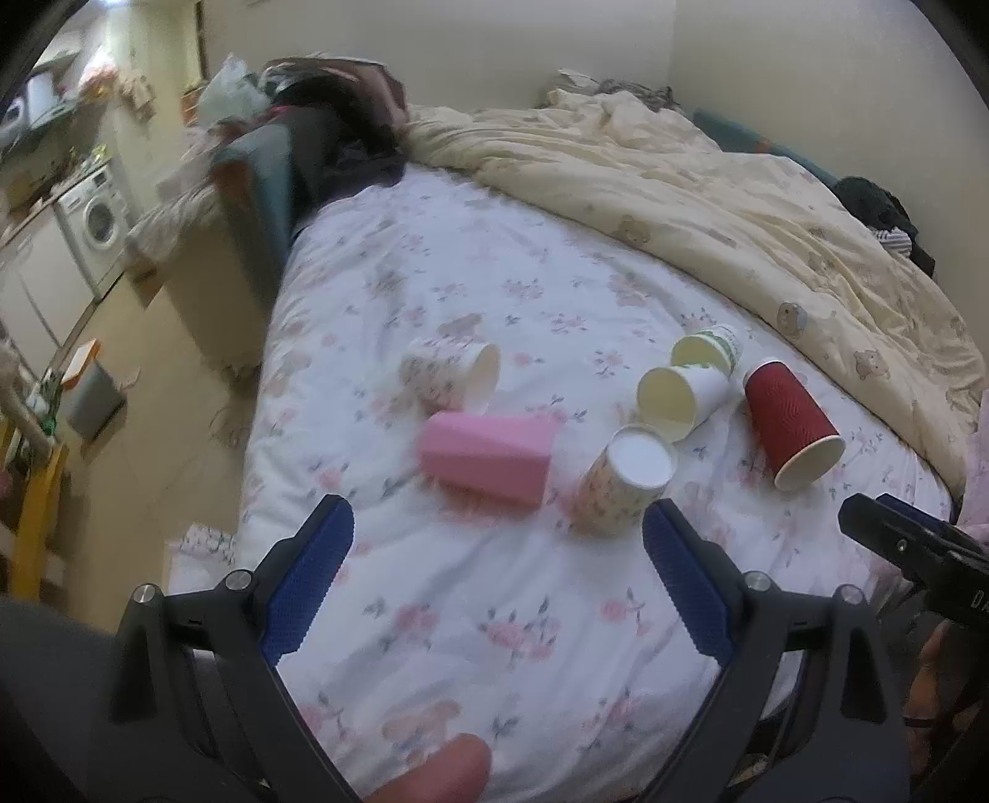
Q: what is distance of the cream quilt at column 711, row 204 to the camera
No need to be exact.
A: 0.59 meters
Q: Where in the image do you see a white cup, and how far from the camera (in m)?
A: column 680, row 396, 0.31 meters
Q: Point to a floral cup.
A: column 449, row 374
